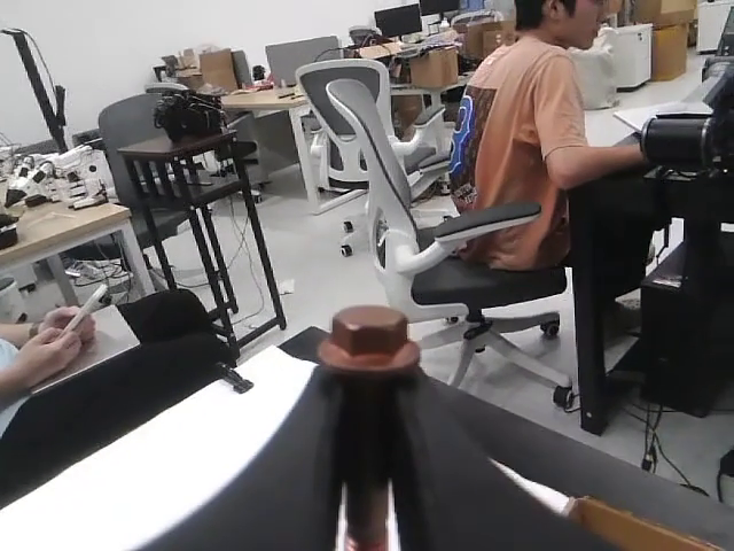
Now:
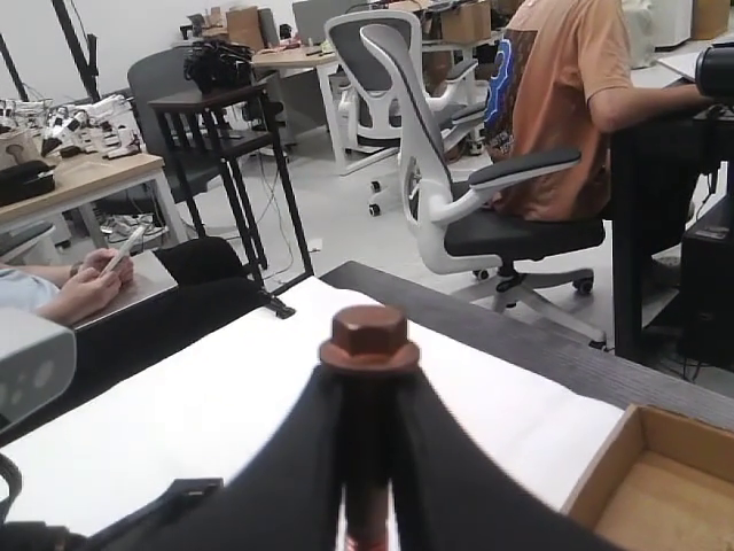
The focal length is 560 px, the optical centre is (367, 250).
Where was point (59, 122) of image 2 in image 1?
[24, 172]
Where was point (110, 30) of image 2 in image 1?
[82, 71]
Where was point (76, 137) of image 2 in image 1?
[42, 186]
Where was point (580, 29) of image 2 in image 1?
[536, 90]
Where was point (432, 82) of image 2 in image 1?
[403, 122]
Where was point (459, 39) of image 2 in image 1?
[427, 84]
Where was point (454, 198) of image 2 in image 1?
[420, 248]
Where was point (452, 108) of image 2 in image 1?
[421, 152]
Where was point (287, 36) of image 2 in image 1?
[260, 77]
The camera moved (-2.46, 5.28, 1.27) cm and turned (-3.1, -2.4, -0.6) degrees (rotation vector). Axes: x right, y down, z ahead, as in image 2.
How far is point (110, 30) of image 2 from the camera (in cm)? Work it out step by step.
In image 1: (82, 71)
Lens distortion: small
Corrected for the turn = (82, 71) rotated by (3.1, 2.4, 0.6) degrees = (108, 38)
Disparity in y = 38 - 30 = 8 px, too small to triangulate
Estimated depth ≈ 415.5 cm
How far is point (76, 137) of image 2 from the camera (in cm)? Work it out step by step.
In image 1: (42, 186)
Lens distortion: small
Corrected for the turn = (42, 186) rotated by (3.1, 2.4, 0.6) degrees = (71, 154)
Disparity in y = 154 - 137 = 17 px
Pixels from centre = 154 - 250 = -96 px
Depth = (focal length · move down - pixels from centre · move ahead) / disparity = (560 · 5.28 - (-96) · 1.27) / 17 = (2956.8 - (-121.92)) / 17 = 3078.72 / 17 = 181.1 cm
